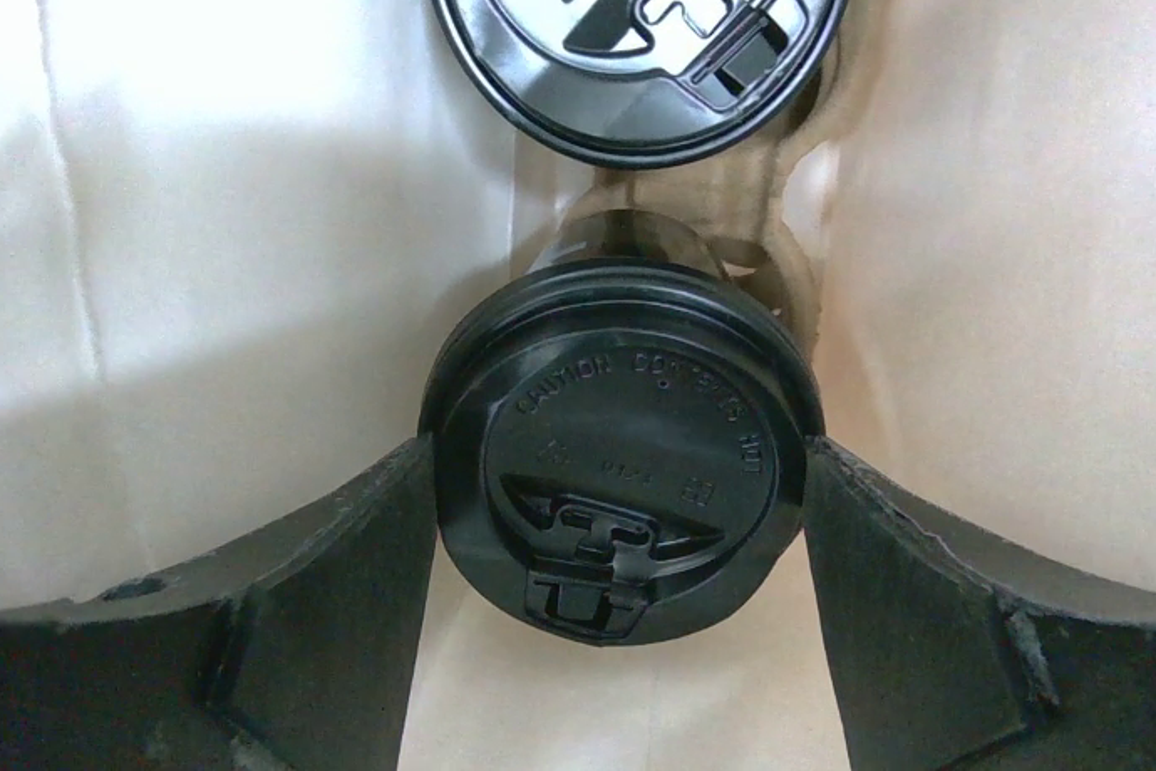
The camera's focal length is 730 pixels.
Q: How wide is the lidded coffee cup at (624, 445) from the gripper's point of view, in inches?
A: I'd say 3.2 inches.
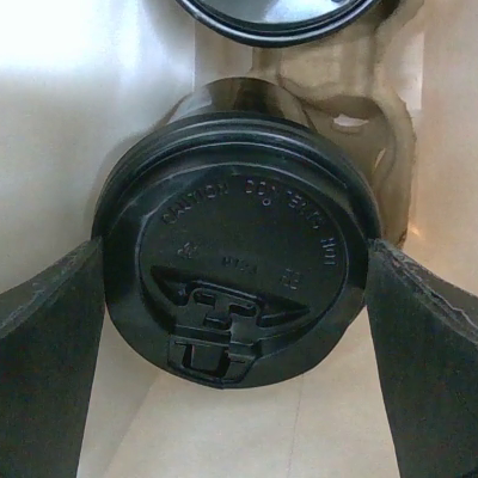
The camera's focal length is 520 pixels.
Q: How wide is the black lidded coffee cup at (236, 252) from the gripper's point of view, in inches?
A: I'd say 3.3 inches.
